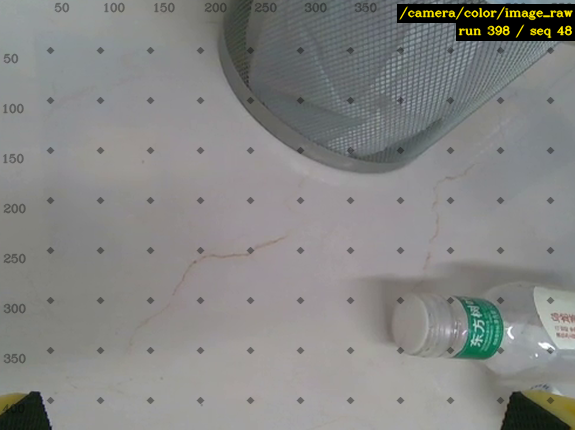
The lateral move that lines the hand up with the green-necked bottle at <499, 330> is 144 mm to the right.
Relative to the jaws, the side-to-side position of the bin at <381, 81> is 70 mm to the right.
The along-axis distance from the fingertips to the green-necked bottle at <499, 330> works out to 167 mm.
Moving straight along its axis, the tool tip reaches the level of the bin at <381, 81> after 236 mm.
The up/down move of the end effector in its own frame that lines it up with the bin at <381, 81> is 39 mm up.
